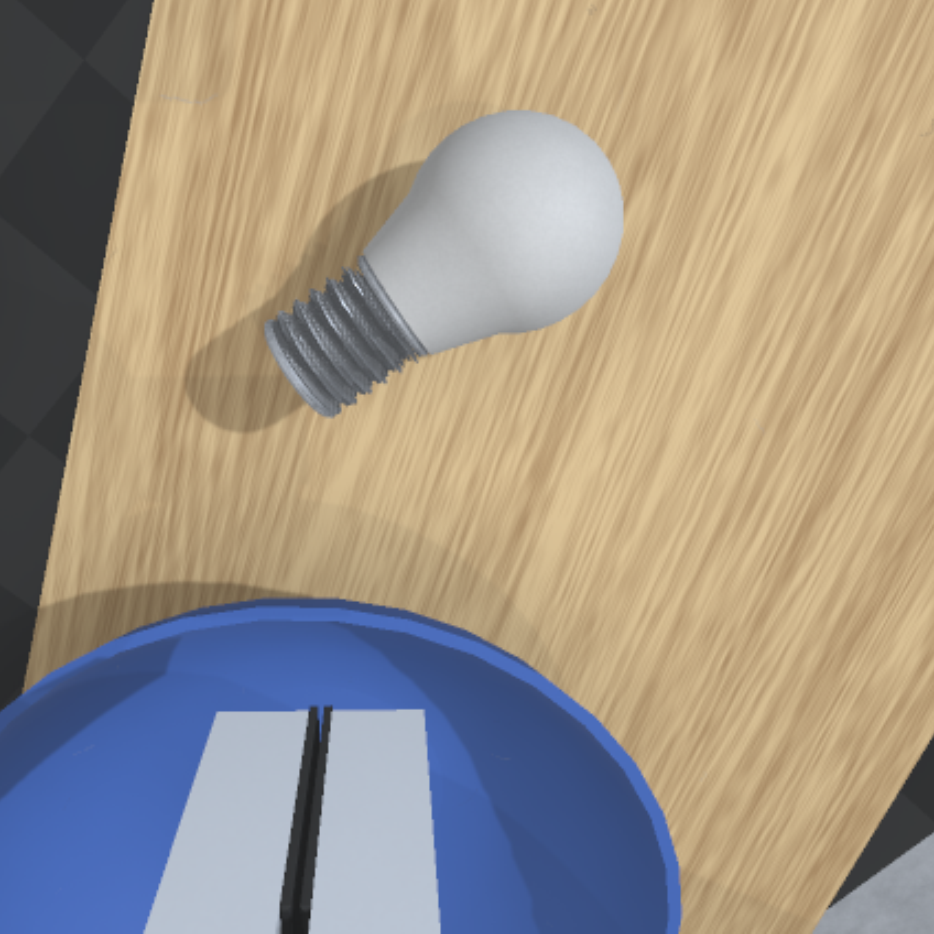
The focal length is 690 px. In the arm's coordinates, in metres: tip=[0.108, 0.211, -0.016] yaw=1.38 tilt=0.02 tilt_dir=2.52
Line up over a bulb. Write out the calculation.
Bulb: pixel (461, 256)
Where the gripper would land: (348, 506)
Error right in the picture: about 0.024 m
Error up in the picture: about 0.066 m
Picture right, in the arm's axes = (cos(yaw), sin(yaw)) = (cos(1.38), sin(1.38)) = (0.190, 0.982)
Picture up, in the arm's axes = (-sin(yaw), cos(yaw)) = (-0.982, 0.190)
Move = error right * picture right + error up * picture up = 0.024 * (0.190, 0.982) + 0.066 * (-0.982, 0.190) = (-0.060, 0.036) m
New position = tip + move = (0.108, 0.211) + (-0.060, 0.036) = (0.048, 0.247) m
Distance to move = sqrt((-0.060)^2 + 0.036^2) = 0.070 m
Lined up before the move (within 0.02 m)? 0.070 >= 0.02, so no
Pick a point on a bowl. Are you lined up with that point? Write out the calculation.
Bowl: pixel (139, 725)
Where the gripper would land: (348, 506)
Error right in the picture: about -0.058 m
Error up in the picture: about -0.059 m
Picture right, in the arm's axes = (cos(yaw), sin(yaw)) = (cos(1.38), sin(1.38)) = (0.190, 0.982)
Picture up, in the arm's axes = (-sin(yaw), cos(yaw)) = (-0.982, 0.190)
Move = error right * picture right + error up * picture up = -0.058 * (0.190, 0.982) + (-0.059) * (-0.982, 0.190) = (0.047, -0.068) m
New position = tip + move = (0.108, 0.211) + (0.047, -0.068) = (0.155, 0.143) m
Distance to move = sqrt(0.047^2 + (-0.068)^2) = 0.083 m
Lined up (within 0.02 m)? 0.083 >= 0.02, so no
